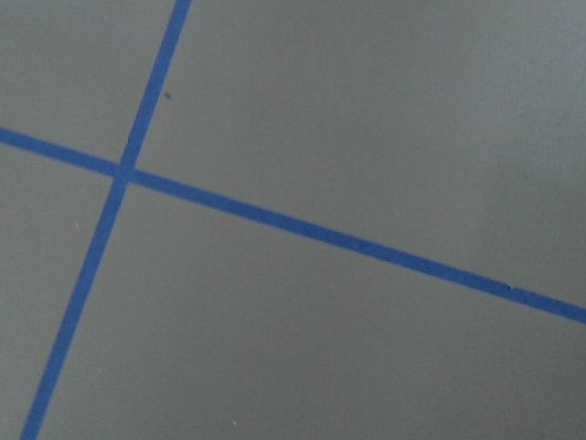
> Looking at this photo, what's the depth of pixel (34, 164)?
approx. 330 mm
> I'd like the distance from the camera to pixel (247, 29).
approx. 349 mm
> From pixel (358, 414), how far is pixel (18, 36)?
approx. 323 mm
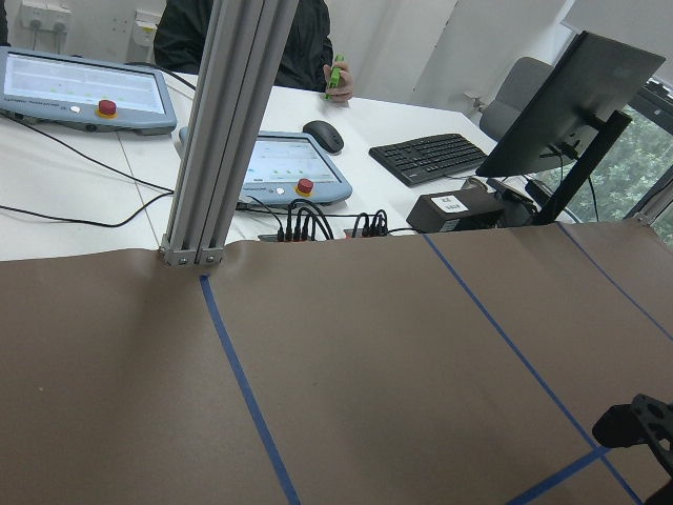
> Looking at this photo, what's the depth of pixel (117, 16)?
approx. 2096 mm
> I'd like the distance from the camera to pixel (236, 256).
approx. 612 mm
> From pixel (236, 256), how far is pixel (641, 278)?
approx. 867 mm
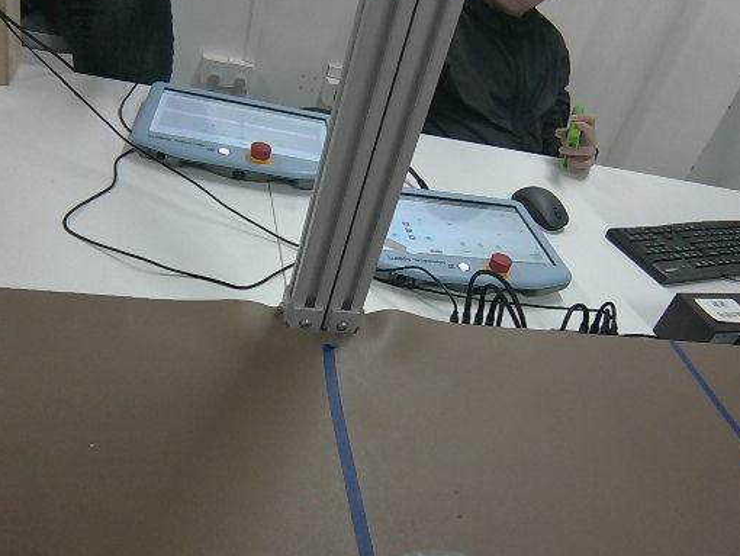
> Looking at this photo, what's the depth of pixel (460, 487)?
approx. 489 mm
> I'd like the distance from the camera to pixel (124, 253).
approx. 778 mm
> From pixel (66, 334), how far is pixel (124, 253)?
approx. 280 mm
